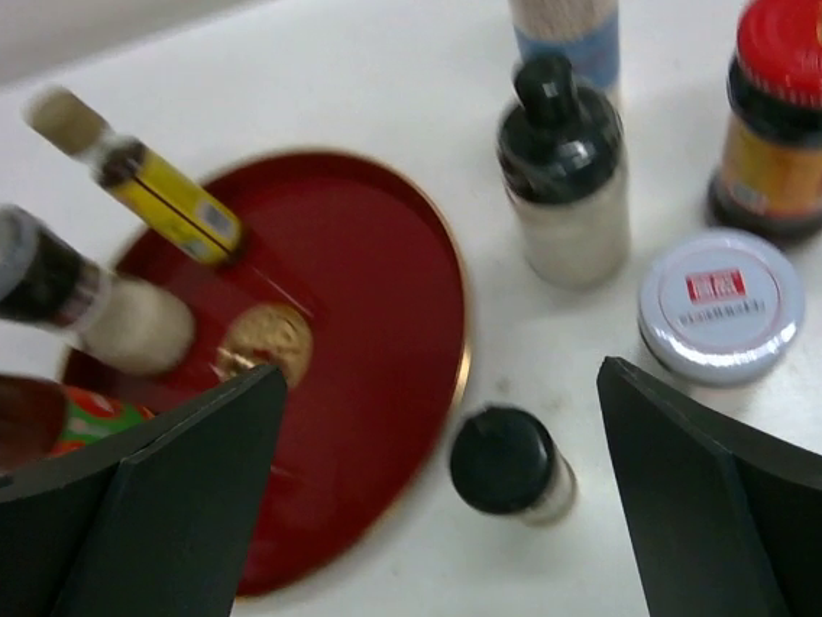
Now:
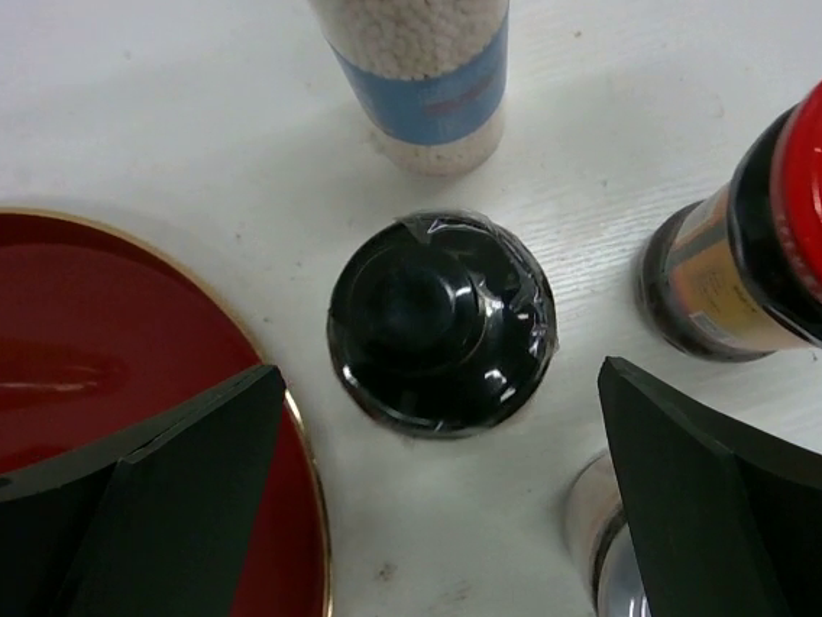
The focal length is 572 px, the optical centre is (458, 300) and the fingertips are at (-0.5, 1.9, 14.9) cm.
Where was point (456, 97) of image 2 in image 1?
[583, 61]
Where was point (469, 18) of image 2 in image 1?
[590, 0]
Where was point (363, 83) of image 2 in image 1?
[528, 46]
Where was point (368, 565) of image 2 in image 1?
[492, 381]
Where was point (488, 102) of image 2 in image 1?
[604, 74]
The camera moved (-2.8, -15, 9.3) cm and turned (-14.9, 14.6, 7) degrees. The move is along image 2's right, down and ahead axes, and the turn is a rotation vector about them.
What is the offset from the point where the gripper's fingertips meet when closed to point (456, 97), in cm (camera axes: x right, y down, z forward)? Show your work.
In image 1: (583, 61)
Lens distortion: small
Corrected for the turn = (583, 61) rotated by (14.9, -14.6, -7) degrees = (399, -141)
Parallax in y = -141 - 97 = -238 px
Pixels from centre = -141 - 300 = -441 px
Depth = (focal length · move down - pixels from centre · move ahead) / parallax = (572 · (-15) - (-441) · 9.3) / (-238) = (-8580 - (-4101.3)) / (-238) = -4478.7 / (-238) = 18.8 cm
Right of the camera = (x - centre x) · depth / focal length = (456 - 458) · 18.8 / 572 = -0.1 cm
Down from the camera = (y - centre y) · depth / focal length = (97 - 300) · 18.8 / 572 = -6.7 cm
From the fingertips = (right, down, depth) - fingertips = (-0.1, -6.7, 18.8) - (-0.5, 1.9, 14.9) = (0.4, -8.6, 3.9) cm
Between the fingers? no
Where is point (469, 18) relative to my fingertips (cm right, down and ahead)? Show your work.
In image 1: (590, 0)
Lens distortion: small
Corrected for the turn = (590, 0) rotated by (14.9, -14.6, -7) degrees = (399, -224)
Parallax in y = -224 - 18 = -242 px
Pixels from centre = -224 - 300 = -524 px
Depth = (focal length · move down - pixels from centre · move ahead) / parallax = (572 · (-15) - (-524) · 9.3) / (-242) = (-8580 - (-4873.2)) / (-242) = -3706.8 / (-242) = 15.3 cm
Right of the camera = (x - centre x) · depth / focal length = (469 - 458) · 15.3 / 572 = 0.3 cm
Down from the camera = (y - centre y) · depth / focal length = (18 - 300) · 15.3 / 572 = -7.5 cm
From the fingertips = (right, down, depth) - fingertips = (0.3, -7.5, 15.3) - (-0.5, 1.9, 14.9) = (0.8, -9.4, 0.4) cm
Between the fingers? no
